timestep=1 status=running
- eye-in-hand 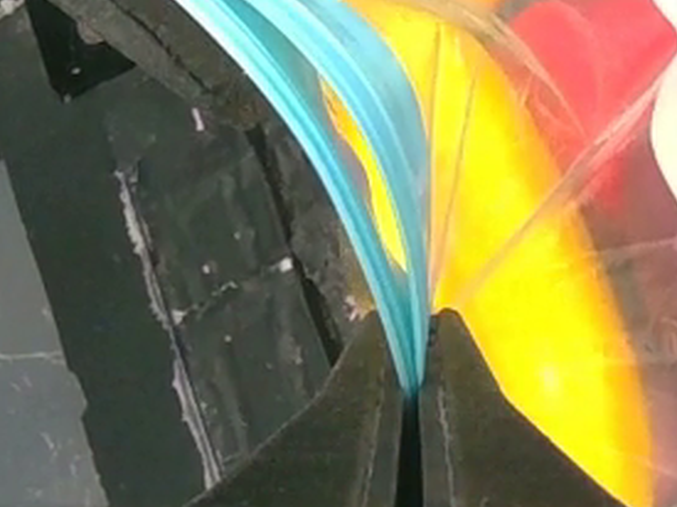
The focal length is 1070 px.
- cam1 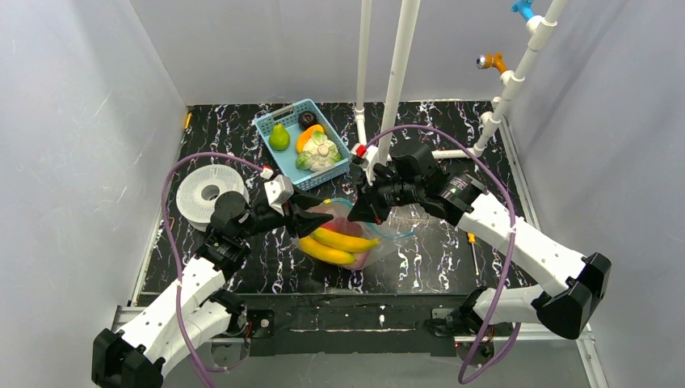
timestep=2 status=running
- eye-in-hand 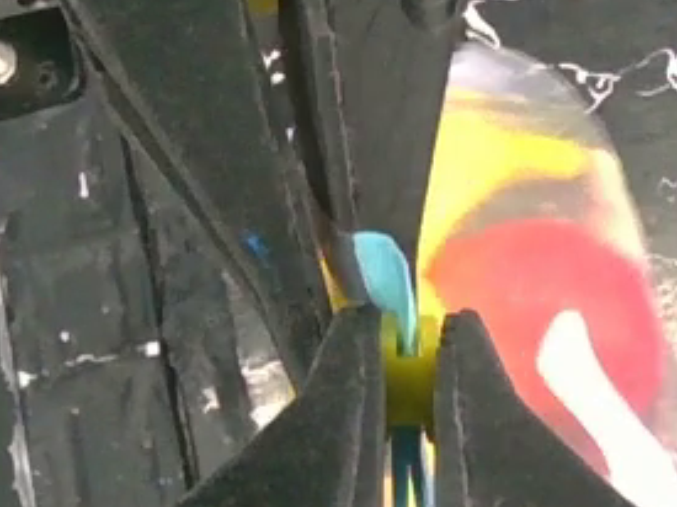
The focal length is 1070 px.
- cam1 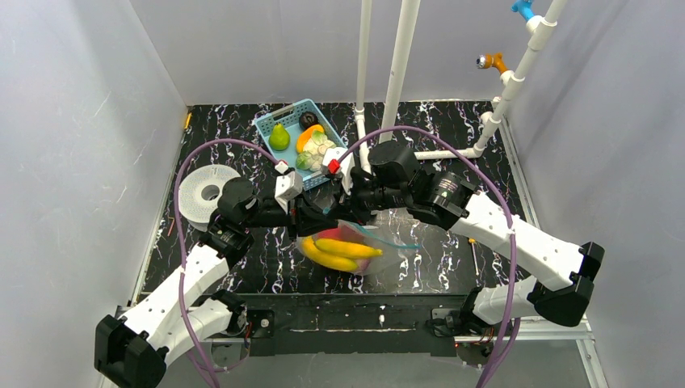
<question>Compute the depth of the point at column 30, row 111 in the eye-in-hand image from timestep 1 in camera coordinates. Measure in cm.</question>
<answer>About 50.1 centimeters from the camera.</answer>
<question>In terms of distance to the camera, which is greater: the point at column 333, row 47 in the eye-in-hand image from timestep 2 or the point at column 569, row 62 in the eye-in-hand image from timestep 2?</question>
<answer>I'd go with the point at column 569, row 62 in the eye-in-hand image from timestep 2.</answer>
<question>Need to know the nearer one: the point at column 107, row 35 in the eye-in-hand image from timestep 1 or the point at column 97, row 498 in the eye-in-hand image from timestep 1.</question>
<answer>The point at column 107, row 35 in the eye-in-hand image from timestep 1 is nearer.</answer>
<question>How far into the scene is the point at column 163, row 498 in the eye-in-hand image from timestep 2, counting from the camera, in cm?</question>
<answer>Somewhere near 44.4 centimeters.</answer>
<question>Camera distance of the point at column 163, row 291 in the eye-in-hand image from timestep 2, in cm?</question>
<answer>Depth: 45.8 centimeters.</answer>
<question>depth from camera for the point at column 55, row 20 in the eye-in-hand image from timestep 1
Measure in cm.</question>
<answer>It's roughly 49.6 centimeters from the lens.</answer>
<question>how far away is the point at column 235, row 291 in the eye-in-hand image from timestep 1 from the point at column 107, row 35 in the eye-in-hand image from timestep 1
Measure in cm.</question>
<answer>approx 31.1 centimeters</answer>
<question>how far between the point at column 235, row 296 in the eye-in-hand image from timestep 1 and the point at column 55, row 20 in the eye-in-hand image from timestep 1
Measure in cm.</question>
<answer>About 15.9 centimeters.</answer>
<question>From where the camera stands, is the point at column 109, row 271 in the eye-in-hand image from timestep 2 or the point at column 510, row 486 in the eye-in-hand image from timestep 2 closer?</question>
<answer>The point at column 510, row 486 in the eye-in-hand image from timestep 2 is the nearer one.</answer>
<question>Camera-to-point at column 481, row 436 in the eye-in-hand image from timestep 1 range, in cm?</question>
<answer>Roughly 9.7 centimeters.</answer>
